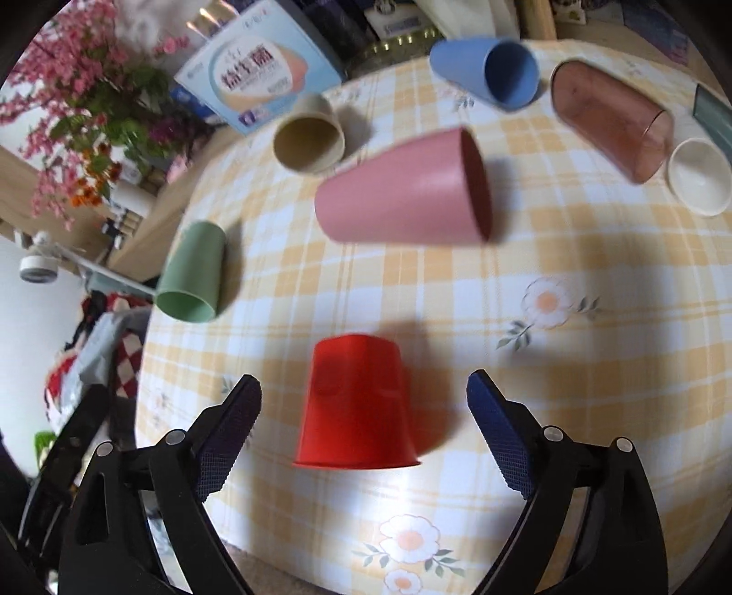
Seen from the camera, point (267, 354) lies at a depth of 23 centimeters.
As the crow flies, point (211, 472) to the bench at (572, 366) is 17 centimeters.
In this image, the depth of the bench at (572, 366) is roughly 12 centimeters.
The distance between the lens and point (186, 114) is 61 centimeters.
Measured in 3D, the distance from point (444, 163) to point (414, 135) is 15 centimeters.
The estimated depth of point (504, 465) from the camera is 7 centimeters.
The Euclidean distance from point (171, 296) to point (504, 465) measures 33 centimeters.
Along the camera's viewing axis, point (444, 163) is 12 centimeters out.
